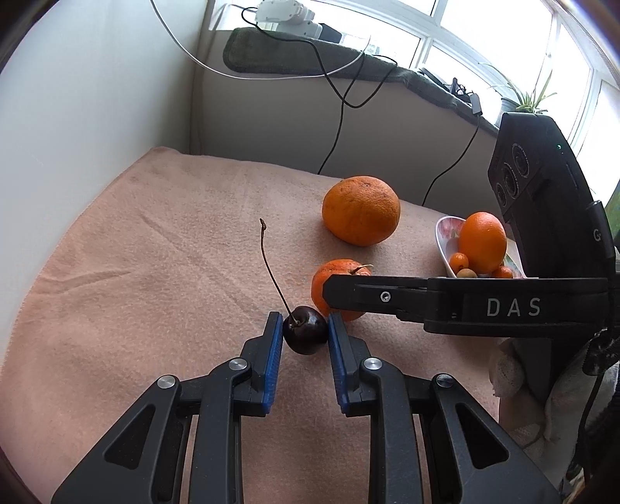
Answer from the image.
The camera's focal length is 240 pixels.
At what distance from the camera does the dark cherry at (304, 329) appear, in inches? 4.4 inches
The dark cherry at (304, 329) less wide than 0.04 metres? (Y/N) Y
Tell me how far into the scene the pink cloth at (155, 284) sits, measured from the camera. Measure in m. 0.143 metres
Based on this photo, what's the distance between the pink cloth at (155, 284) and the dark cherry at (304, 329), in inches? 4.3 inches
